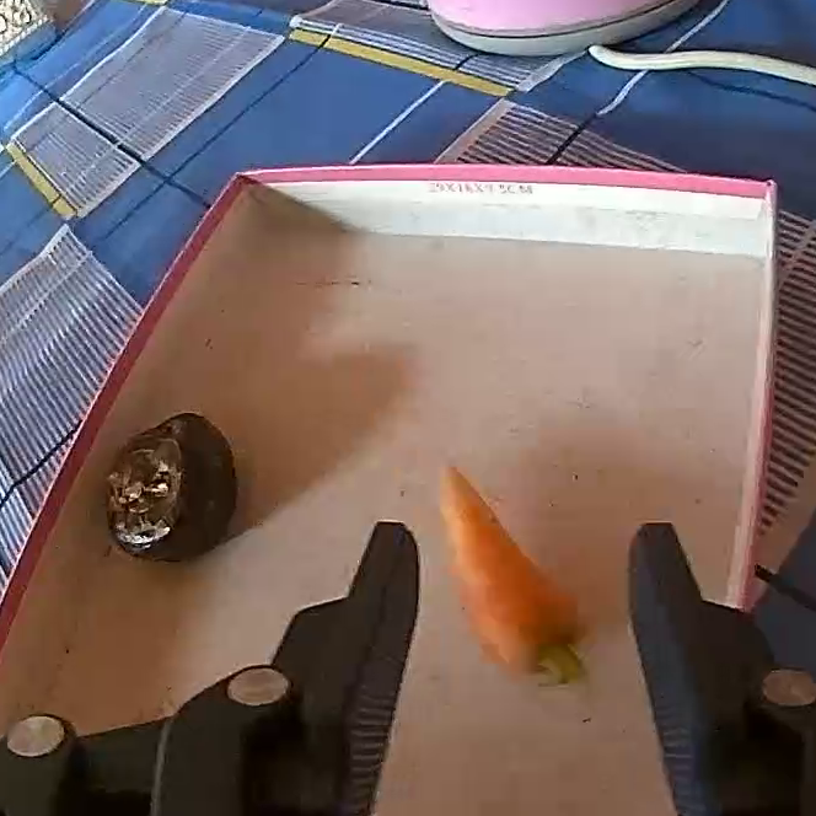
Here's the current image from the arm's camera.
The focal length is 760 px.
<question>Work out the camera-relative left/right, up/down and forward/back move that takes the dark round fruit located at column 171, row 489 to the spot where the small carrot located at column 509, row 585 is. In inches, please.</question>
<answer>3.6 right; 0.6 down; 0.8 back</answer>
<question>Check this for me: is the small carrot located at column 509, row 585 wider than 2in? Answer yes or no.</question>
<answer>No</answer>
